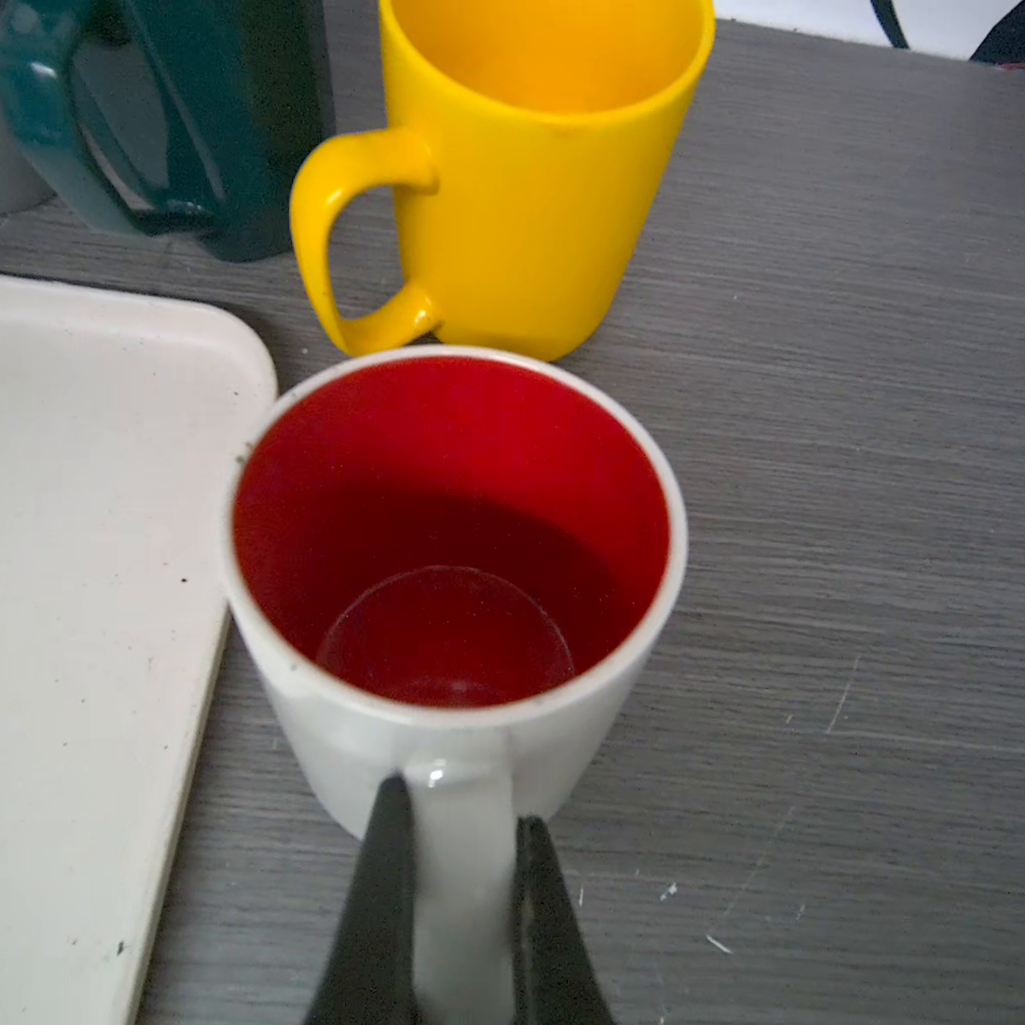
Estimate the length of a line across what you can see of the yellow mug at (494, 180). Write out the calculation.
True size ≈ 9.2 cm
Opposite edges: (296, 180), (660, 180)
Size in the image = 660 - 296 = 364 px
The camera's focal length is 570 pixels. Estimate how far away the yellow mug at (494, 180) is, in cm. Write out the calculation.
Depth = focal length * true size / size in the image = 570 * 9.2 / 364 = 14.4 cm
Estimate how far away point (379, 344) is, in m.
0.186
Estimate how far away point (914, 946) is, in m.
0.166
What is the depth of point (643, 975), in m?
0.158
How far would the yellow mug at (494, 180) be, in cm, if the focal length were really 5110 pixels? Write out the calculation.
Depth = focal length * true size / size in the image = 5110 * 9.2 / 364 = 129.2 cm
